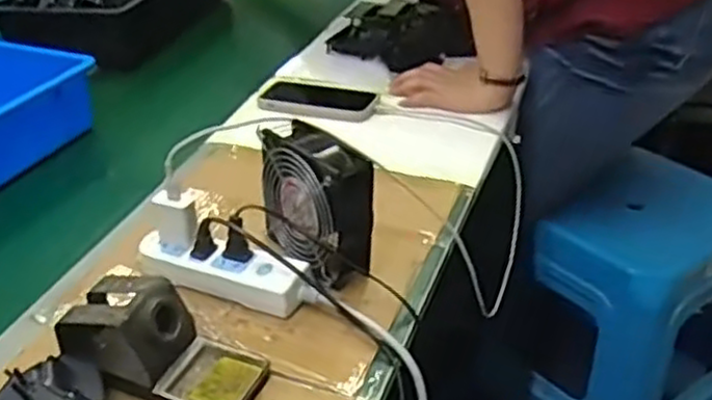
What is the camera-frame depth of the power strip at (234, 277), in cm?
69.5
